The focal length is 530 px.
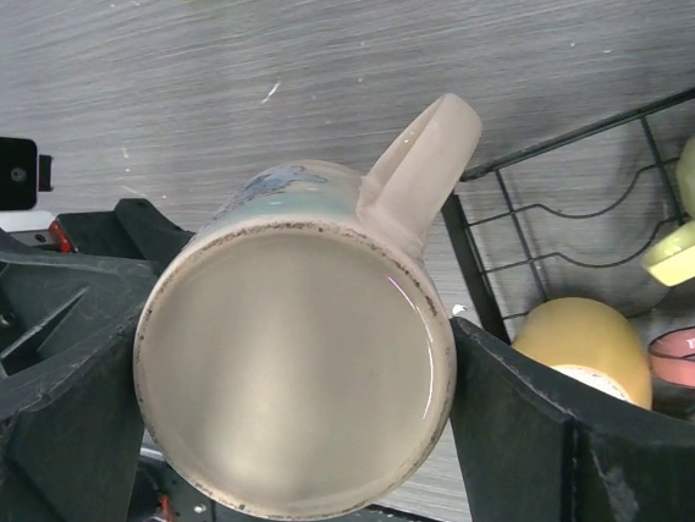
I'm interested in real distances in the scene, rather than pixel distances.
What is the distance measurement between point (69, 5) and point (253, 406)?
579 millimetres

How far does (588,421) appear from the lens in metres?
0.08

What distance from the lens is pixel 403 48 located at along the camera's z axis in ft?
1.32

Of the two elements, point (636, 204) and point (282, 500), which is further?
point (636, 204)

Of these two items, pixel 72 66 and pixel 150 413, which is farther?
pixel 72 66

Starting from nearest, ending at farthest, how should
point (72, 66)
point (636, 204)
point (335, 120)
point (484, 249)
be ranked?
point (636, 204) < point (484, 249) < point (335, 120) < point (72, 66)

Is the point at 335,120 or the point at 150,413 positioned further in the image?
the point at 335,120

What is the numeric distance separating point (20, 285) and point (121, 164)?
0.36m

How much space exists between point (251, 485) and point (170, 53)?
0.47 meters

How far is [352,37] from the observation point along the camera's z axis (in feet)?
1.37

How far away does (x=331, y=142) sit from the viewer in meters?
0.44

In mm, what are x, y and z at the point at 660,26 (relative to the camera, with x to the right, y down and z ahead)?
(193, -145, 339)

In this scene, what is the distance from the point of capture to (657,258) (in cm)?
31.2

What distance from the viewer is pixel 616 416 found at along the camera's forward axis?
0.258ft

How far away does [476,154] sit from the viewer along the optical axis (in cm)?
39.6

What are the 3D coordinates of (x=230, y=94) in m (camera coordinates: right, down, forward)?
(-0.107, -0.150, 0.472)

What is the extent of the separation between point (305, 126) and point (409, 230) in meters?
0.33

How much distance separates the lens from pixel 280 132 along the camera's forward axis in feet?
1.50

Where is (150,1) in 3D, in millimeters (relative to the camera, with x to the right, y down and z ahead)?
(-187, -247, 489)

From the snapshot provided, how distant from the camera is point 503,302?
408mm

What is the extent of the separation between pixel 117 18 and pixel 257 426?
0.52 m

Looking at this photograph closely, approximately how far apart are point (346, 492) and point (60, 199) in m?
0.58

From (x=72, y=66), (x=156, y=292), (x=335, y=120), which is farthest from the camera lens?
(x=72, y=66)
